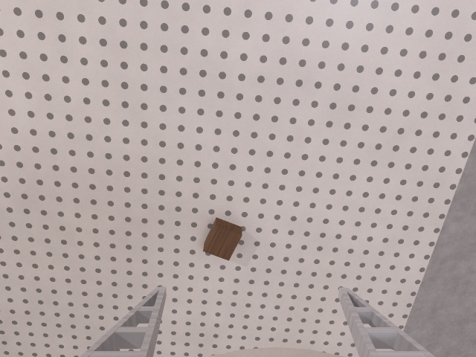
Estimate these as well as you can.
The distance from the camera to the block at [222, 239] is 37.3 cm.
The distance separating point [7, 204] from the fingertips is 33.4 cm.
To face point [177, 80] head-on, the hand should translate 5.7 cm left and 5.7 cm up.
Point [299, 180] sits 22.9 cm from the gripper's fingertips.
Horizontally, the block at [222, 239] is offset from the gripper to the left.
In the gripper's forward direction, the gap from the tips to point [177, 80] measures 21.7 cm.
